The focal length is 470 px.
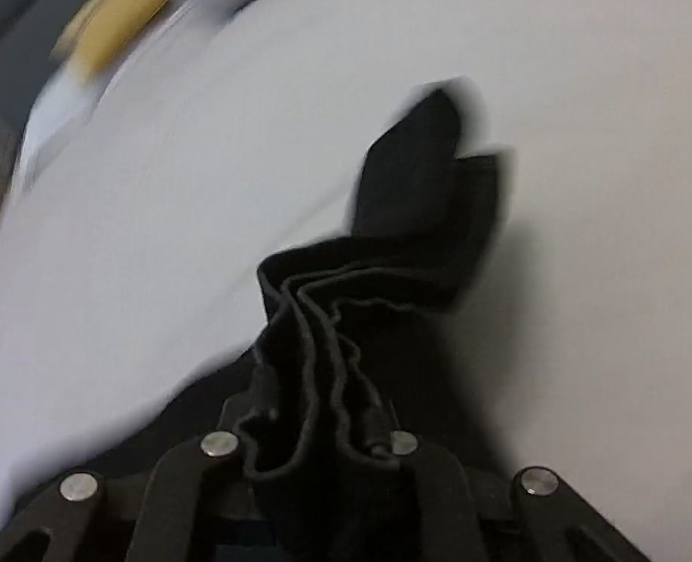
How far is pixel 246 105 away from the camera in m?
0.489

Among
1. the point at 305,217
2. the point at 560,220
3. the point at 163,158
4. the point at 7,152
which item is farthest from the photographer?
the point at 7,152

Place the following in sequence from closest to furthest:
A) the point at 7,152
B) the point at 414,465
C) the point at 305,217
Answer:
the point at 414,465 < the point at 305,217 < the point at 7,152

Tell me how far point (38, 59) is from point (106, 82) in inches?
21.78

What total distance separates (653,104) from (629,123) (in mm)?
24

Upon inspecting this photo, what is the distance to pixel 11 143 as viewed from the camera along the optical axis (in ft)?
4.736

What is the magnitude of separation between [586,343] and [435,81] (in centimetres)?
23.9

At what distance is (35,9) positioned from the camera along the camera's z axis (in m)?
1.230

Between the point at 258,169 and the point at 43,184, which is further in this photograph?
the point at 43,184

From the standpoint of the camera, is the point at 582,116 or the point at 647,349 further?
the point at 582,116

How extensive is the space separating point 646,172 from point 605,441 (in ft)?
0.452

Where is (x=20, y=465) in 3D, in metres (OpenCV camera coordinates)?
(-0.317, 0.196, 0.351)

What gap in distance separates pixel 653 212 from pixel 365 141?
21.3 centimetres

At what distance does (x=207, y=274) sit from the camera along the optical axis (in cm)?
35.1

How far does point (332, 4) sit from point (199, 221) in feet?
1.191

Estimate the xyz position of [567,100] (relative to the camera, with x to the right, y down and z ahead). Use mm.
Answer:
(142, -109, 251)

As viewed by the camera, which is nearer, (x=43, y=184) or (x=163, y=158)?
(x=163, y=158)

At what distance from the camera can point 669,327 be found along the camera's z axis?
15.9 centimetres

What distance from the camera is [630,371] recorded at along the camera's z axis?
0.525ft

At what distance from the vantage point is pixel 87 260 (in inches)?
19.96

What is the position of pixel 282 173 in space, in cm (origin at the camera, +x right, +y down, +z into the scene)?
(-5.2, -8.8, 36.9)

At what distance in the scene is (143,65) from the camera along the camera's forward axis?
992 millimetres

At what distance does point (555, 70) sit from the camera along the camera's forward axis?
0.269 meters
